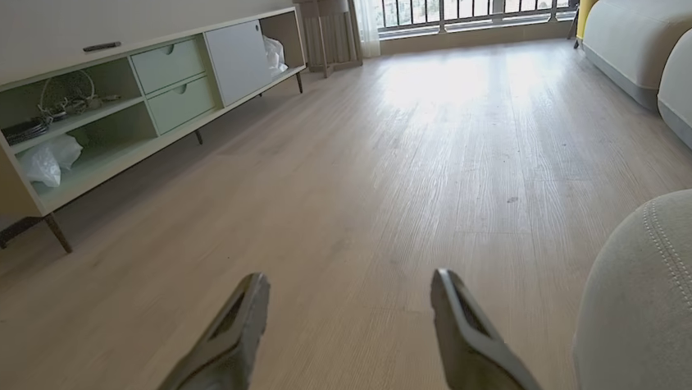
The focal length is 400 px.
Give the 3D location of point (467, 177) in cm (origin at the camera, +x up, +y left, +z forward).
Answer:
(5.0, -36.0, 120.6)

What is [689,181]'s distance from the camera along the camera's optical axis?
0.993 meters

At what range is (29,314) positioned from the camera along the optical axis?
3.113 ft

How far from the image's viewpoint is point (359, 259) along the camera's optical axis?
0.930 metres

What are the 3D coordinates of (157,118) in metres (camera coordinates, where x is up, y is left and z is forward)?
(0.276, 0.687, 1.483)

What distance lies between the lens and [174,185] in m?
1.565

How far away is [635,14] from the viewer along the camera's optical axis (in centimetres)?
146.2

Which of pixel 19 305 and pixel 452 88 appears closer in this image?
pixel 19 305

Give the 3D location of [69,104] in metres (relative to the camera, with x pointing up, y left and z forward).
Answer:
(0.295, 0.905, 1.323)

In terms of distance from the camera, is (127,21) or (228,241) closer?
(228,241)

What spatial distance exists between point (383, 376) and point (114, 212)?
1.202m

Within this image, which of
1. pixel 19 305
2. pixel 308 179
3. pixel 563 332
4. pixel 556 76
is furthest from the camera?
pixel 556 76

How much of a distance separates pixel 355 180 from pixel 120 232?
0.763 metres

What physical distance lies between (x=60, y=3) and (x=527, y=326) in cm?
180.8

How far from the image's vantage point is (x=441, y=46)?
3118mm

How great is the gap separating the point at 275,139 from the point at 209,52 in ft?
1.463

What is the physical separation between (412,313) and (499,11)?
3008 mm

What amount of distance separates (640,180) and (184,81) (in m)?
1.565

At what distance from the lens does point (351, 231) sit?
1050 mm

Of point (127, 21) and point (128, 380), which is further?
point (127, 21)

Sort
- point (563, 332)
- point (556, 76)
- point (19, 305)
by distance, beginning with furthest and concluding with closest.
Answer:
1. point (556, 76)
2. point (19, 305)
3. point (563, 332)

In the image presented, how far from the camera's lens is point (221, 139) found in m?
1.993

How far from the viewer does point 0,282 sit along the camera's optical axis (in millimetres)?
1117
